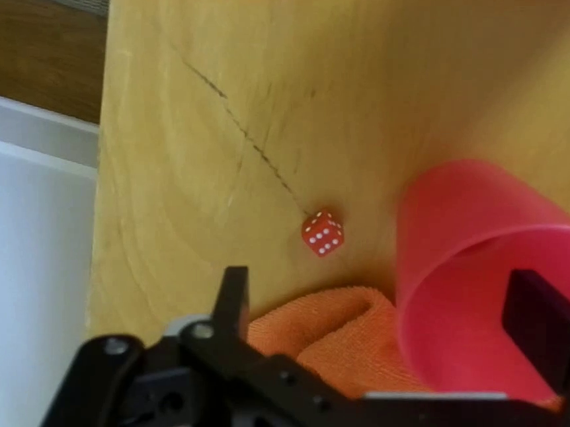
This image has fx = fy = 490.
width of the red die: 1.9 centimeters
distant one of the red die, the pink cup: the red die
spatial distance the pink cup located at (466, 199) to the red die located at (323, 234): 7.3 centimeters
